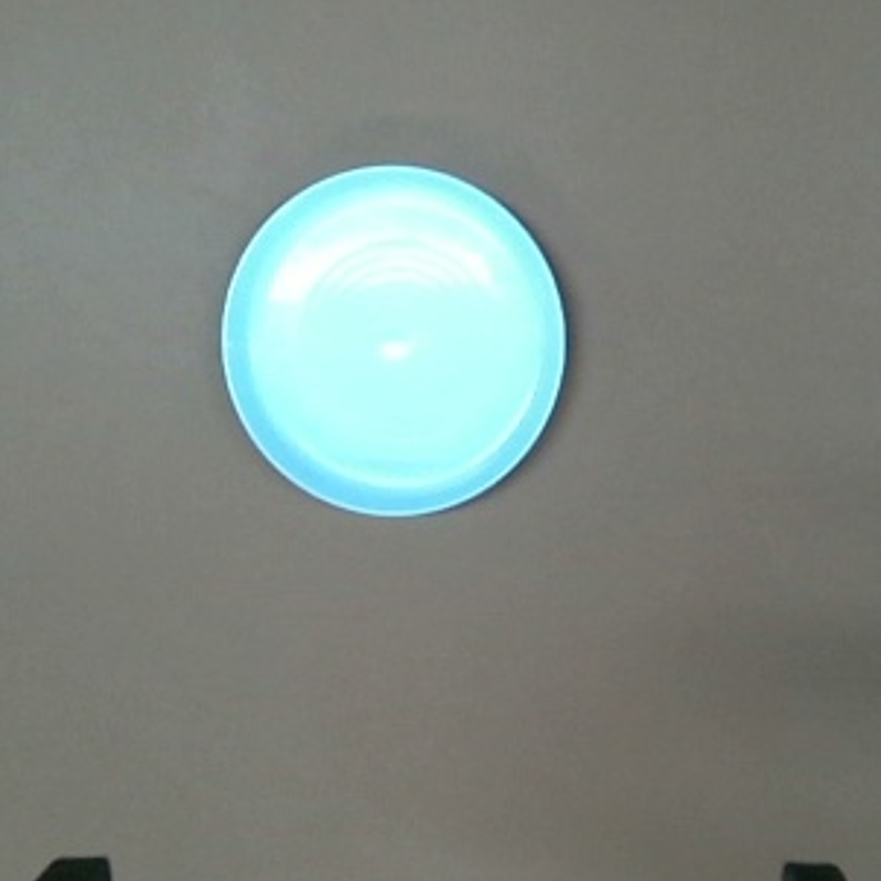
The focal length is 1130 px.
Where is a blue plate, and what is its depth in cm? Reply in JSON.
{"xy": [395, 319], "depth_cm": 61.0}
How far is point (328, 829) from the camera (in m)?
0.662
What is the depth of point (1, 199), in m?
0.627
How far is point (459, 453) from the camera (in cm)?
62.0
